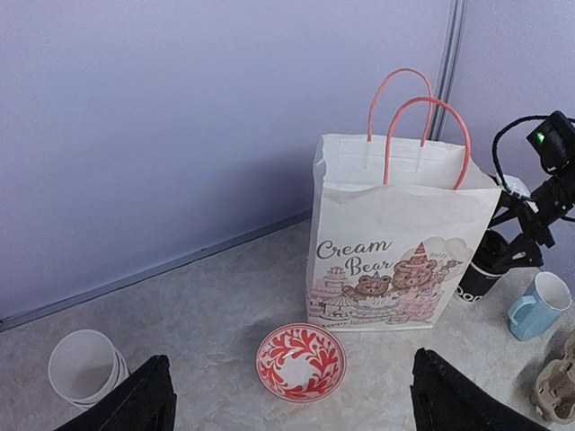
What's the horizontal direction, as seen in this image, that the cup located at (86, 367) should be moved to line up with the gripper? right
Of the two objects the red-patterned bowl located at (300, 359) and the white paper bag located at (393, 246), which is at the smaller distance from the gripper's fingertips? the white paper bag
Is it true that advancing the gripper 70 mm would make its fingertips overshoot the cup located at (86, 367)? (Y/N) N
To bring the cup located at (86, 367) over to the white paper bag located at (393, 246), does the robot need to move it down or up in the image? up
